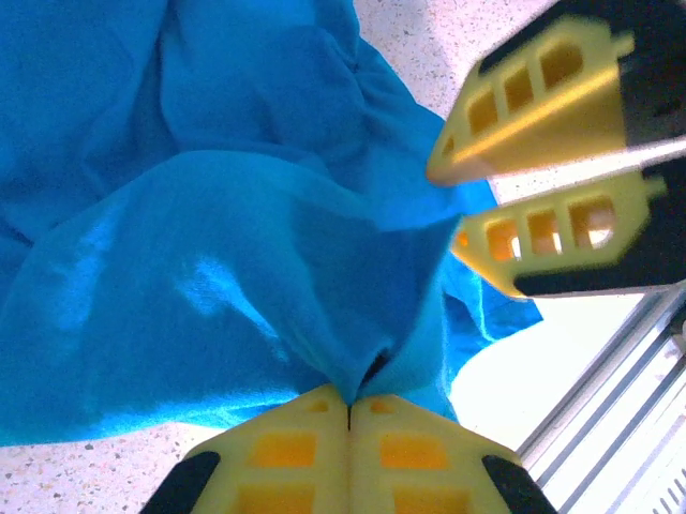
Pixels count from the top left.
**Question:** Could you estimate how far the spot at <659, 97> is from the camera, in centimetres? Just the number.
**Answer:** 10.5

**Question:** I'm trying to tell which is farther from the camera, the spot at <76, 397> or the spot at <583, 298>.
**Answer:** spot at <583, 298>

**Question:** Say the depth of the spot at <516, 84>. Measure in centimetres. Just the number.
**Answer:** 11.2

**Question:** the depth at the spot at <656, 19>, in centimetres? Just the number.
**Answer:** 8.6

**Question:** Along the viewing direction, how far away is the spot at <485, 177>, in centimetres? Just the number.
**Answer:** 14.3

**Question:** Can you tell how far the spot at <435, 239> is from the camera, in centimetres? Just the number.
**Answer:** 12.4

